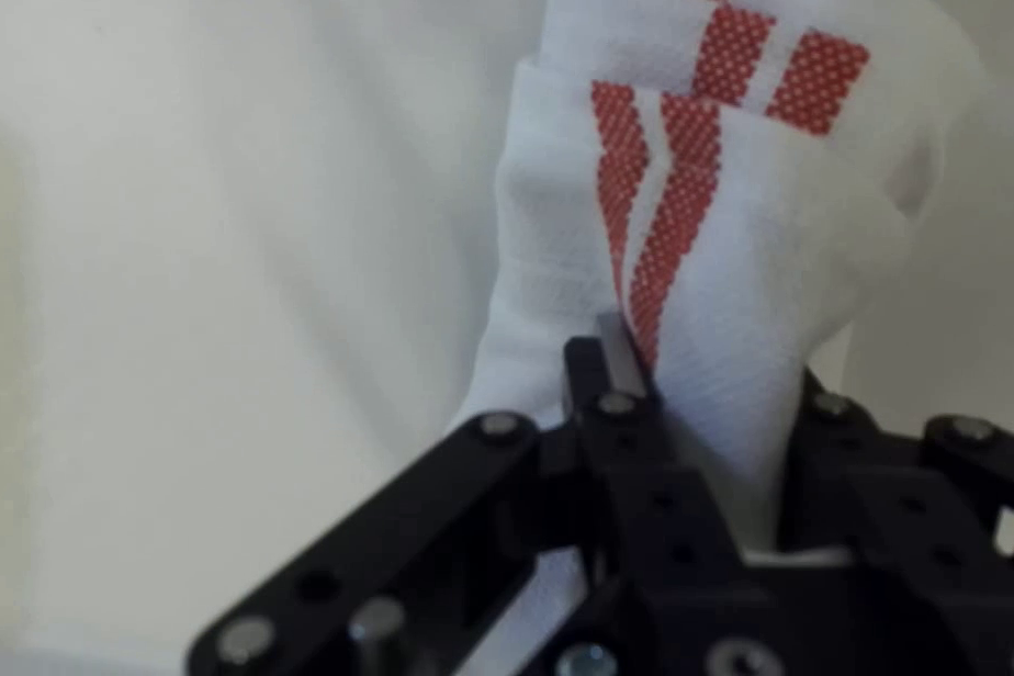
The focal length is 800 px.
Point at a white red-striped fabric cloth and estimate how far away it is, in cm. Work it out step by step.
Position in the image: (748, 81)
Opposite edges: (510, 116), (878, 282)
Apparent size = √((878 - 510)² + (282 - 116)²) = 404 px
Actual size ≈ 7.8 cm
Depth = focal length × actual size / apparent size = 800 × 7.8 / 404 = 15.4 cm
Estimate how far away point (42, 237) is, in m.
0.217
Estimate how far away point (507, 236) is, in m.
0.175
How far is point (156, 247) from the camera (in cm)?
21.3
